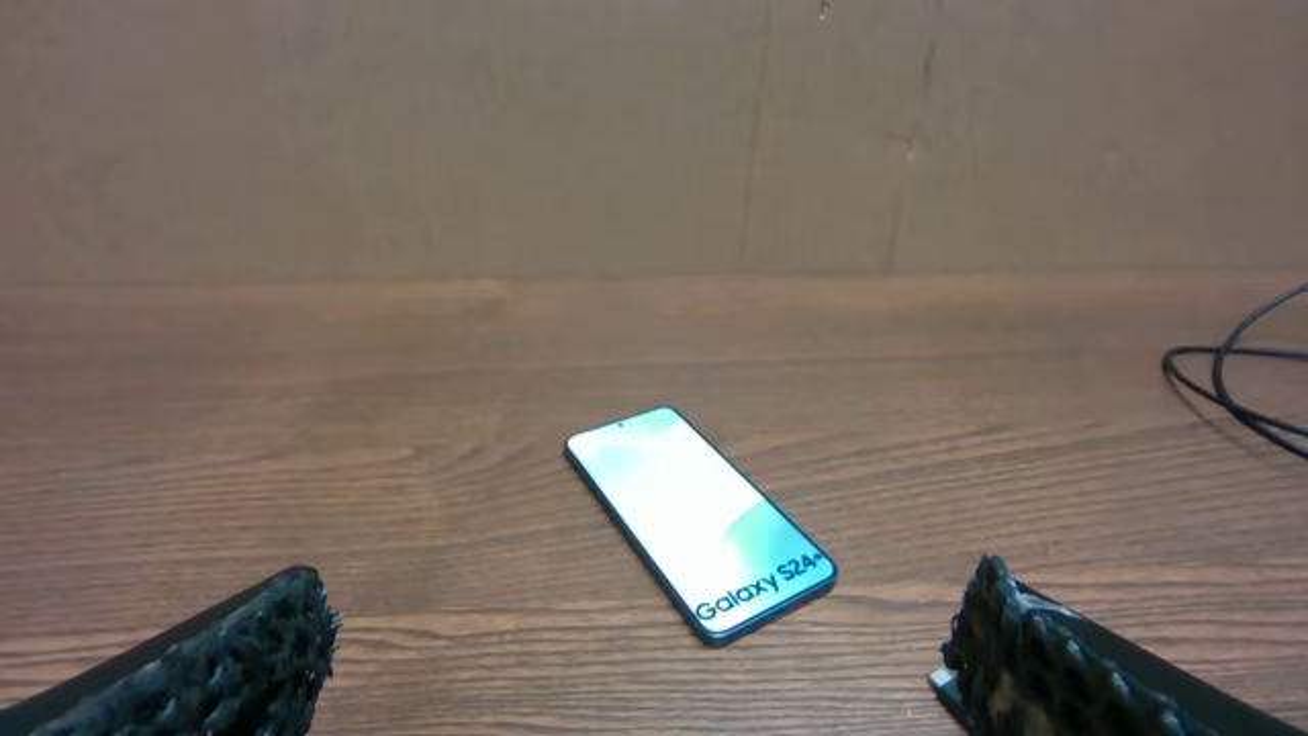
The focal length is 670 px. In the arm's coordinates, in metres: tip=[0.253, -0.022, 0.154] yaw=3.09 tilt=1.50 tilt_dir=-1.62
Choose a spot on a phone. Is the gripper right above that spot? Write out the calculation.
Phone: at (738, 565)
Spot straight below the gripper: below the picture
Gap right in the picture ≈ 0.045 m
Gap up in the picture ≈ 0.157 m
Picture right, in the arm's axes = (cos(yaw), sin(yaw)) = (cos(3.09), sin(3.09)) = (-0.999, 0.052)
Picture up, in the arm's axes = (-sin(yaw), cos(yaw)) = (-0.052, -0.999)
Move = gap right × picture right + gap up × picture up = 0.045 × (-0.999, 0.052) + 0.157 × (-0.052, -0.999) = (-0.053, -0.155) m
New position = tip + move = (0.253, -0.022) + (-0.053, -0.155) = (0.200, -0.177) m
Length of the move = √((-0.053)² + (-0.155)²) = 0.164 m
Lined up (within 0.02 m)? 0.164 ≥ 0.02, so no
